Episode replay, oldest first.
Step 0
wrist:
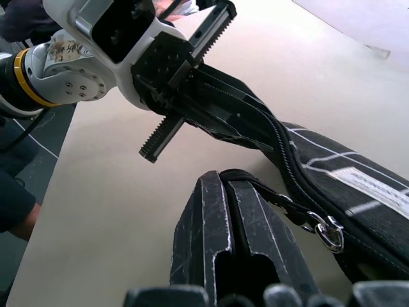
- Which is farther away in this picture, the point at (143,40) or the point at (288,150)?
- the point at (143,40)
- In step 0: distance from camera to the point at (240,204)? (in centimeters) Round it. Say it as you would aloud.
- seven centimetres
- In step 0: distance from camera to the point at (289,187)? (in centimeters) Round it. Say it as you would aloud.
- ten centimetres
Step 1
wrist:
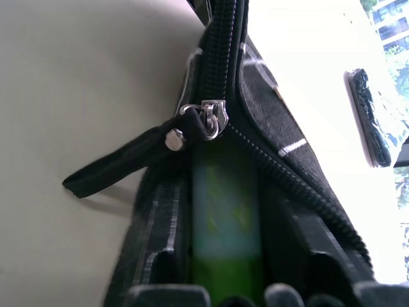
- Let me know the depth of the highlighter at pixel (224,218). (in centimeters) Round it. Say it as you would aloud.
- seven centimetres
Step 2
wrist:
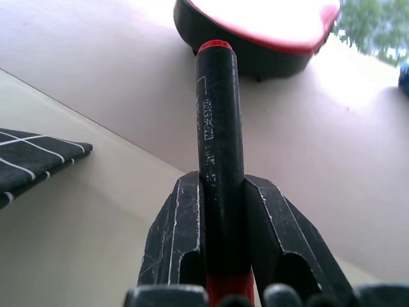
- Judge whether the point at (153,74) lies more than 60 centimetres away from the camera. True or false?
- false
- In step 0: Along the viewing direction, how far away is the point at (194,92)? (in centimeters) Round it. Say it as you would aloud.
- fifteen centimetres
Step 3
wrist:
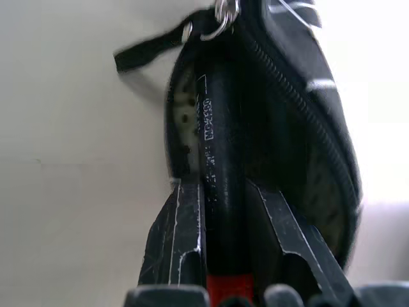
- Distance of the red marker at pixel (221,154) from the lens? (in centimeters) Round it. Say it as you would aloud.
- nine centimetres
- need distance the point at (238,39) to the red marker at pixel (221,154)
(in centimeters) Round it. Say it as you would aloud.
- four centimetres
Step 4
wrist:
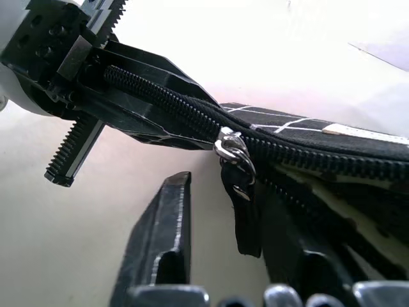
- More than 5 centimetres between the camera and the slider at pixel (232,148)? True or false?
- true
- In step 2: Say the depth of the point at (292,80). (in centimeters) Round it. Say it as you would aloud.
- thirty-four centimetres
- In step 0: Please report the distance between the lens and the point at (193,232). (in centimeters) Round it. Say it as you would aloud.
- six centimetres
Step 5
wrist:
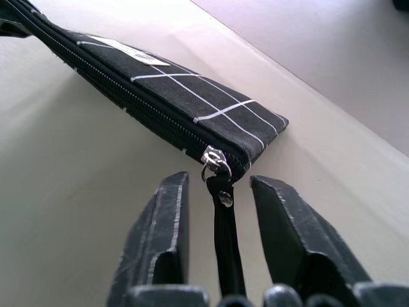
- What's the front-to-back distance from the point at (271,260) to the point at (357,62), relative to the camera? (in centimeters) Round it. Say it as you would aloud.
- sixteen centimetres
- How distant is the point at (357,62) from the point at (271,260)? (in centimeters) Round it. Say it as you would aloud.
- twenty-three centimetres
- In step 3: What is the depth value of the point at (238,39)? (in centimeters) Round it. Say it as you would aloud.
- nine centimetres
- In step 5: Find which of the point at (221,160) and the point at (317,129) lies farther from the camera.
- the point at (317,129)
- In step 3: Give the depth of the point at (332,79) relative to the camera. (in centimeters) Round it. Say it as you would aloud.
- nine centimetres
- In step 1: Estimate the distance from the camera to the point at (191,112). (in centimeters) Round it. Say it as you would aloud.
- seven centimetres
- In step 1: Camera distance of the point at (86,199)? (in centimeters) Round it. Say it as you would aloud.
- ten centimetres
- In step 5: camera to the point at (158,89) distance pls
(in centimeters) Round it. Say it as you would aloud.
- twelve centimetres
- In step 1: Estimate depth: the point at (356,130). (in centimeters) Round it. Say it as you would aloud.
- thirty-seven centimetres
